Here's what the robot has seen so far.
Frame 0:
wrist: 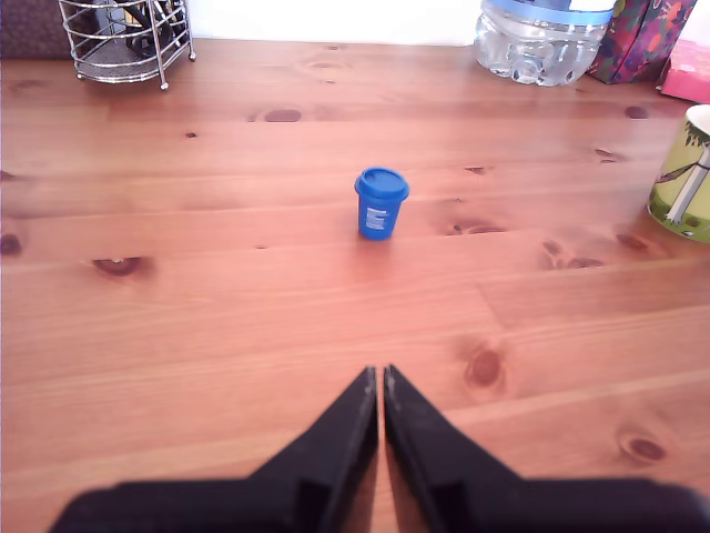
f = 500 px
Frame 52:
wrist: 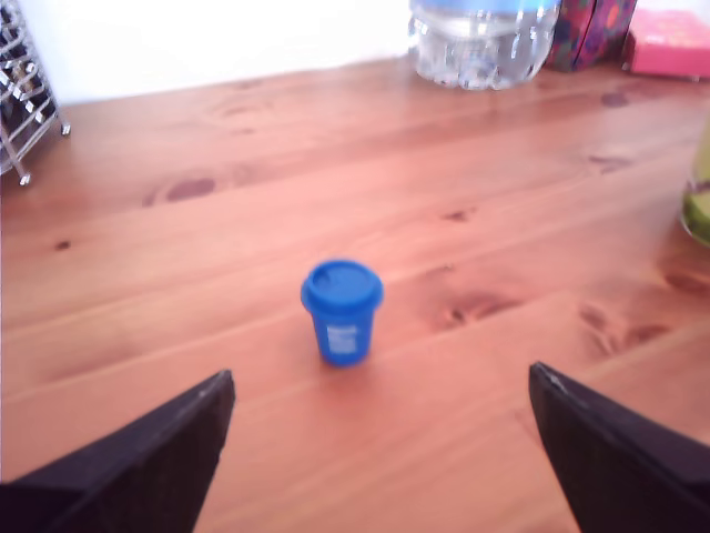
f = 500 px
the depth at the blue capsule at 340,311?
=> Somewhere near 20.7 centimetres.
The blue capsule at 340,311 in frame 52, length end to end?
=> 4.8 centimetres, roughly.
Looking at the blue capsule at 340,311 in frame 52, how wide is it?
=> Somewhere near 3.1 centimetres.
